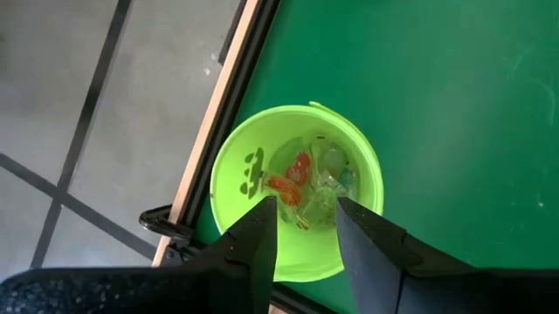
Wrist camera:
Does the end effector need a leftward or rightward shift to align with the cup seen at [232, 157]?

I'm going with left.

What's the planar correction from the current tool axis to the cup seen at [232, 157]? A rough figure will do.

Move 6 centimeters left and 3 centimeters down.

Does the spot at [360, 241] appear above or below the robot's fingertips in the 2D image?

In the 2D image, the spot at [360, 241] is below the robot's fingertips.

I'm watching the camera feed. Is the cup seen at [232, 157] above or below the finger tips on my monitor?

The cup seen at [232, 157] appears above the finger tips in the shot.

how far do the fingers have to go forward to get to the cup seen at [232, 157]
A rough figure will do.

16 centimeters ahead.

